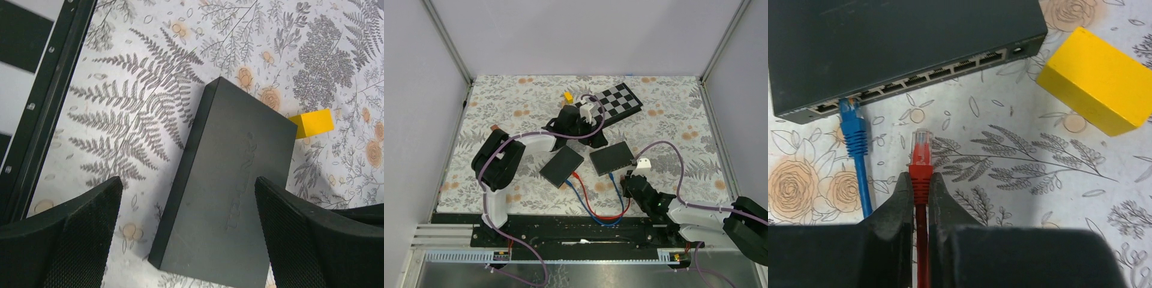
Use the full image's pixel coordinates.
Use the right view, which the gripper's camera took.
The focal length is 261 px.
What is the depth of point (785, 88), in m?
0.15
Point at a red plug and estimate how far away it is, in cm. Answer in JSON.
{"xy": [921, 146], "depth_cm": 13.9}
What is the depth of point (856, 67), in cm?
14.4
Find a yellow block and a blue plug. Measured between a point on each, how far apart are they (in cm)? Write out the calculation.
Yellow block: at (1105, 81), depth ≈ 11.9 cm
Blue plug: at (849, 111), depth ≈ 15.3 cm
Offset across the image ≈ 12.7 cm
Depth offset = 15.3 - 11.9 = 3.4 cm
Straight-line distance = sqrt(offset across the image^2 + depth offset^2) = sqrt(12.7^2 + 3.4^2) = 13.1 cm
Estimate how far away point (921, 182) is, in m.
0.13
